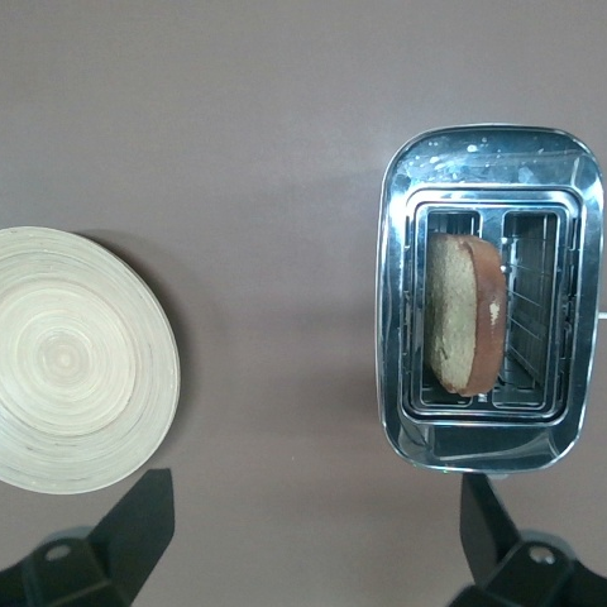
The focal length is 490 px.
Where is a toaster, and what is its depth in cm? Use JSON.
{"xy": [519, 189], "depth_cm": 32.7}
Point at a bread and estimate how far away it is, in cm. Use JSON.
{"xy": [465, 281], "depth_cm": 30.9}
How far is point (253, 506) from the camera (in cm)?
58.1
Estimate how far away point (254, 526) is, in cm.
58.5
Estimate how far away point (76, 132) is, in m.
0.528
